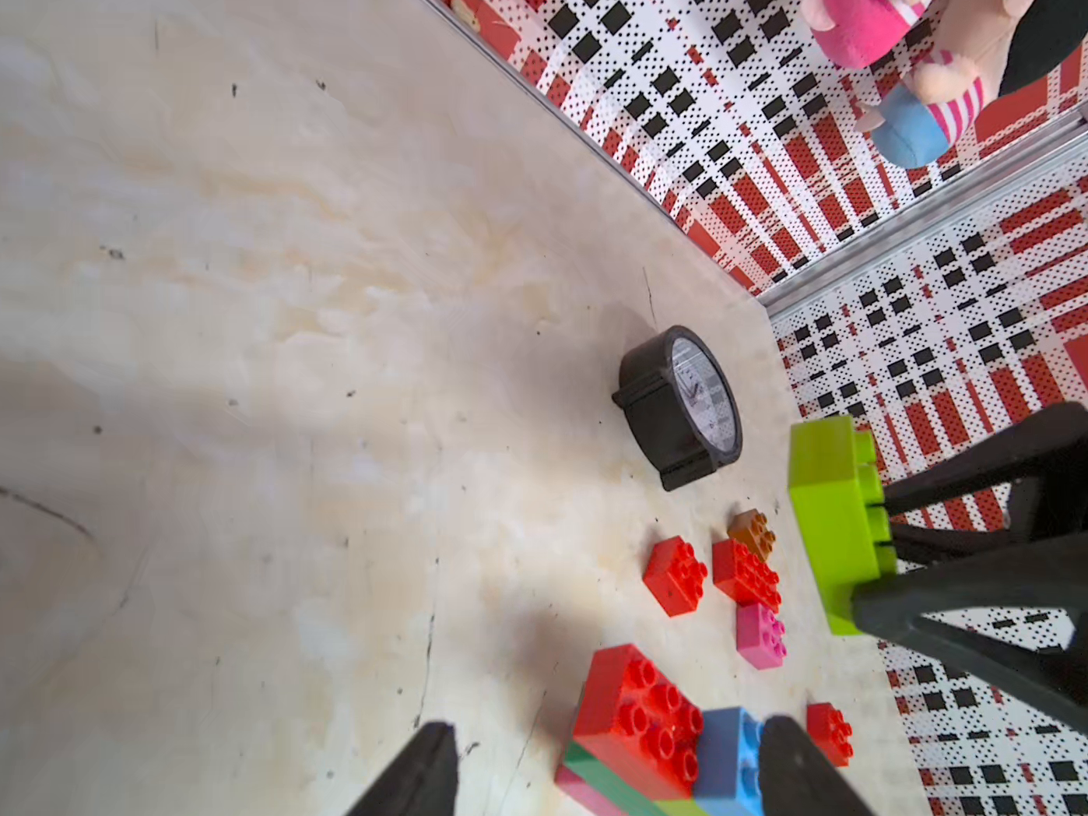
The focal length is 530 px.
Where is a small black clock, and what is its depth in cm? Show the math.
Location: (672, 397)
Edges: (644, 342), (714, 471)
Size in pixels = √((714 - 644)² + (471 - 342)²) = 147 px
Physical size ≈ 9.7 cm
Depth = focal length · physical size / size in pixels = 530 · 9.7 / 147 = 35.0 cm
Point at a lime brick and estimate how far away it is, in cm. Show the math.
Location: (833, 451)
Edges: (801, 533), (887, 517)
Size in pixels = √((887 - 801)² + (533 - 517)²) = 87 px
Physical size ≈ 2.6 cm
Depth = focal length · physical size / size in pixels = 530 · 2.6 / 87 = 15.8 cm
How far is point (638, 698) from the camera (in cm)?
19.4
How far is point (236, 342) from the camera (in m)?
0.180
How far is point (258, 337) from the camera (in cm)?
18.7
